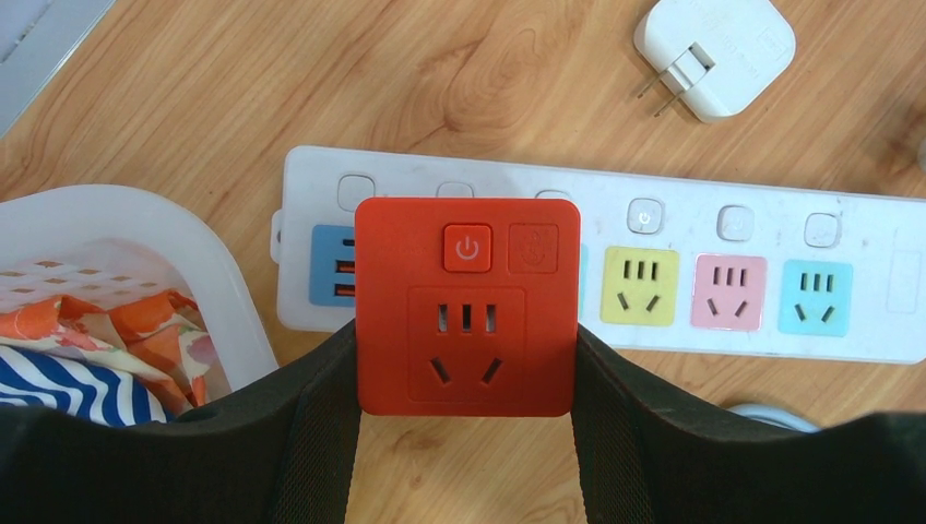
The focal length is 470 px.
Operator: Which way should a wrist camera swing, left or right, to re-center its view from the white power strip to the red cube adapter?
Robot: left
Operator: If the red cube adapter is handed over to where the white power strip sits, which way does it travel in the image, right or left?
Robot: right
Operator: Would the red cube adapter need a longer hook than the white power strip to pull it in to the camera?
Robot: no
